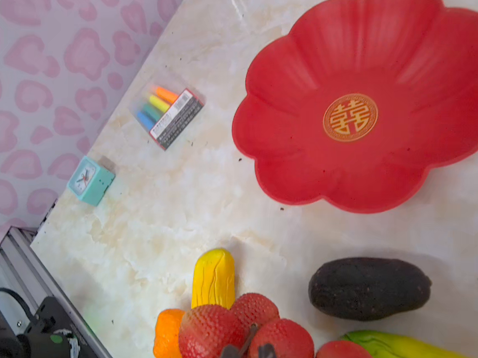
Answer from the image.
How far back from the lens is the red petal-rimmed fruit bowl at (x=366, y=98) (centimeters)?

32.5 cm

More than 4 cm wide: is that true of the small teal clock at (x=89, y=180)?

Yes

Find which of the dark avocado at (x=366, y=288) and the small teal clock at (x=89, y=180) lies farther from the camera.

The small teal clock

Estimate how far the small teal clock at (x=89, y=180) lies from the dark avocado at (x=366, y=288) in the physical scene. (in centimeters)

43.0 cm

